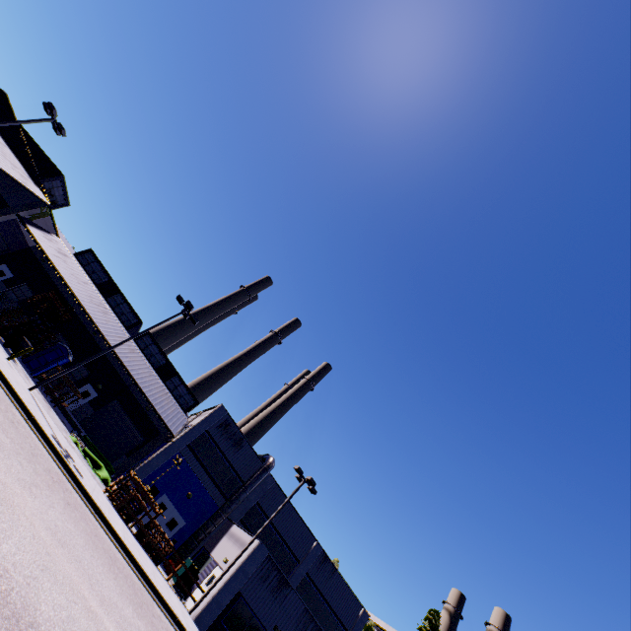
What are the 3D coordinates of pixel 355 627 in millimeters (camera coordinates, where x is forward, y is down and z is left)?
(29453, 29131, -3728)

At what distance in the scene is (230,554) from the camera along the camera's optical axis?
71.7ft

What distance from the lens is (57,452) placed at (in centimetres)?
1386

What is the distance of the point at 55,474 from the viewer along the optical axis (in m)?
12.2

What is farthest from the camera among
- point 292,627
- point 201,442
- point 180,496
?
point 201,442

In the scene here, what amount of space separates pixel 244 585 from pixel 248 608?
4.44ft

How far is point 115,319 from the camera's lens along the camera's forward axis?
111 feet

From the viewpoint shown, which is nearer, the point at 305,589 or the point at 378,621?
the point at 305,589

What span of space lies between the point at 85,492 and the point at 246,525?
1807cm

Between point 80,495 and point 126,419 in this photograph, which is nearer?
point 80,495

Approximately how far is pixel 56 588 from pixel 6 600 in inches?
86.1

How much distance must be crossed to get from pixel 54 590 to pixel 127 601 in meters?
5.42

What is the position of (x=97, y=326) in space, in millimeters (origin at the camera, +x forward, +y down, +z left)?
(27906, 1003, 19316)

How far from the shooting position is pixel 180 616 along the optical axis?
14984 mm

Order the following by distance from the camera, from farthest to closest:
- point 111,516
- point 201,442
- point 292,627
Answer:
point 201,442 → point 292,627 → point 111,516

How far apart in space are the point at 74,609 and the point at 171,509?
883 inches

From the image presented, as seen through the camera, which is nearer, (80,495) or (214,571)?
(80,495)

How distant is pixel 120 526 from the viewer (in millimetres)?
15875

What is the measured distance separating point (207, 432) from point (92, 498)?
1488cm

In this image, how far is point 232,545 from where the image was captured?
22.7 metres

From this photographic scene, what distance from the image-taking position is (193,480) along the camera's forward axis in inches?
1058

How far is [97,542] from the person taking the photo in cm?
1131

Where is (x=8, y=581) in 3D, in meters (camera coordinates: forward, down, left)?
(5.04, 4.24, 4.91)
